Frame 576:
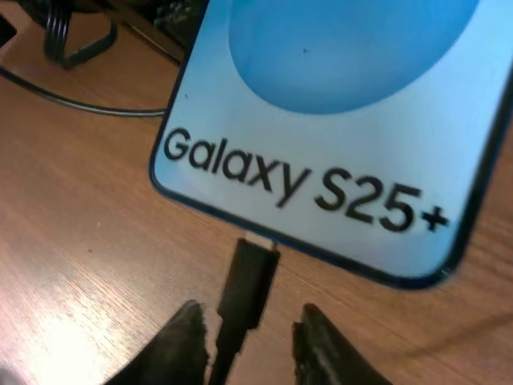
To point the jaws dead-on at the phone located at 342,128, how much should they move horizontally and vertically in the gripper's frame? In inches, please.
0.7 inches to the right, 2.1 inches up
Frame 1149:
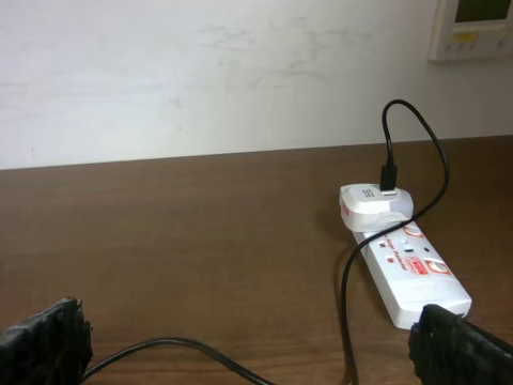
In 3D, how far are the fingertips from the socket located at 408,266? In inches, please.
about 10.3 inches
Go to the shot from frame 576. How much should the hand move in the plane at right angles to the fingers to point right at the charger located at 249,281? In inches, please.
0.0 inches to the left, 0.8 inches up
